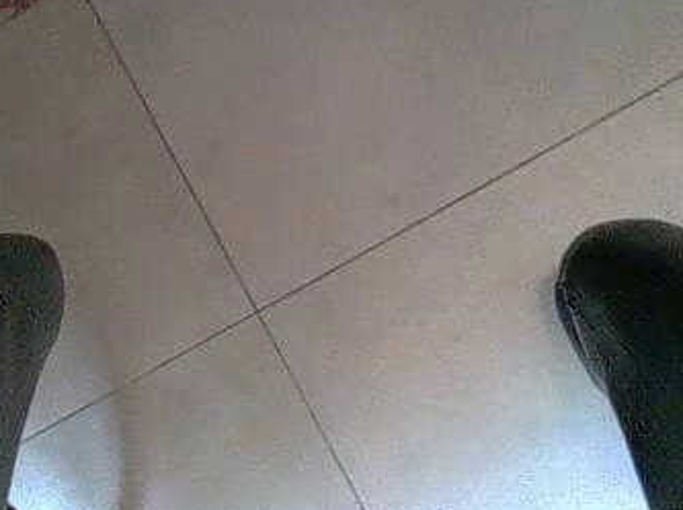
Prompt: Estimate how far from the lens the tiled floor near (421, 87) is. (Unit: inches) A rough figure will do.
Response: 24

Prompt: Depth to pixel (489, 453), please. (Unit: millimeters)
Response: 620

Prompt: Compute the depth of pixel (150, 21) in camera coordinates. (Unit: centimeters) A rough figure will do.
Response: 65

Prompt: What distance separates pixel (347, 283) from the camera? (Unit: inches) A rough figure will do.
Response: 25

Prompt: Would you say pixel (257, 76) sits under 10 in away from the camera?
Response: No.

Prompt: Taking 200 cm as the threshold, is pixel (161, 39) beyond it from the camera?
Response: No.

